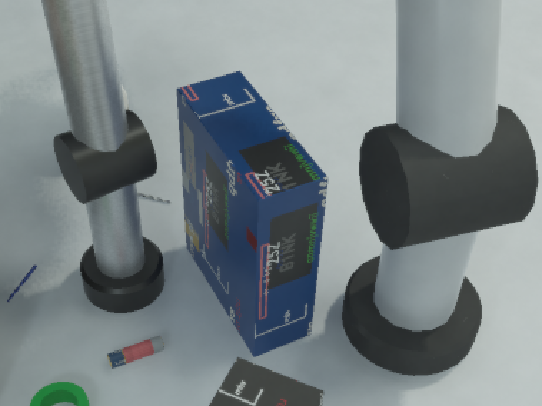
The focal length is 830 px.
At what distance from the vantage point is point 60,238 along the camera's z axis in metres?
0.850

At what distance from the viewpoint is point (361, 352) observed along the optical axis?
0.750 metres

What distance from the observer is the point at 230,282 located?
74.1cm

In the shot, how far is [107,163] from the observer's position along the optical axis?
0.666m

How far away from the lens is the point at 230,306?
765 millimetres

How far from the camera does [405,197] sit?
60.6 centimetres

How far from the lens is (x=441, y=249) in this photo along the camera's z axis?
662 millimetres

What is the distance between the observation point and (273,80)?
1.056 meters
